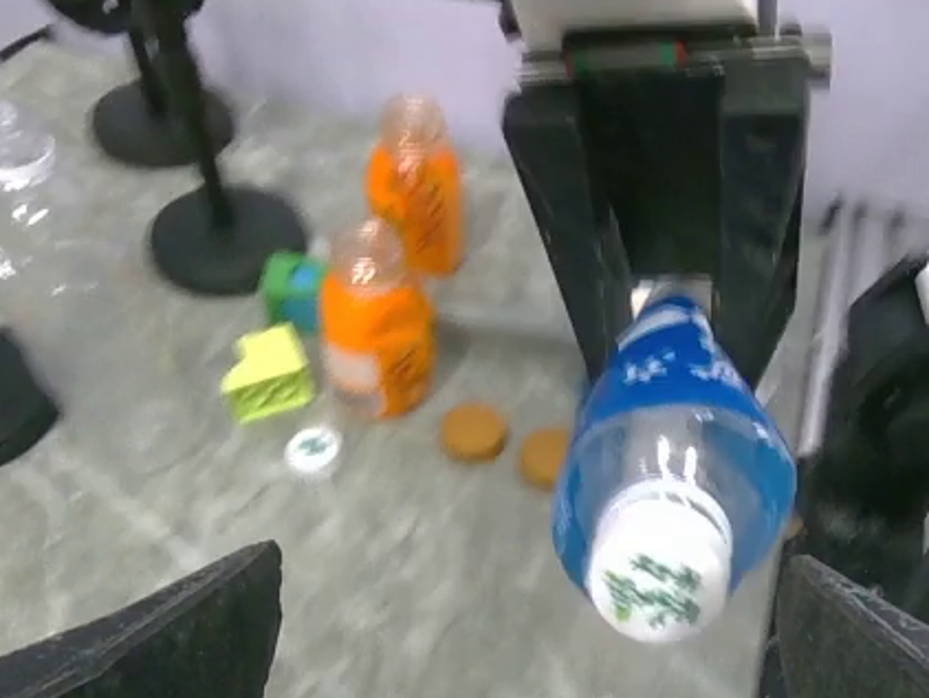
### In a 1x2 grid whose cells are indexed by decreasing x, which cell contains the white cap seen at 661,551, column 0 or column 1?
column 0

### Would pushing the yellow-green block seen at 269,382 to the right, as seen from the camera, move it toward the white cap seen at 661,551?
yes

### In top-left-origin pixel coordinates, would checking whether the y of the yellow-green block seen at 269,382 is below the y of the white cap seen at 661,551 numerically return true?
yes

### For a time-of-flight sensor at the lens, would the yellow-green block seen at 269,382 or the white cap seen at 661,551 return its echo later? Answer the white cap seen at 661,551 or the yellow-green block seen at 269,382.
the yellow-green block

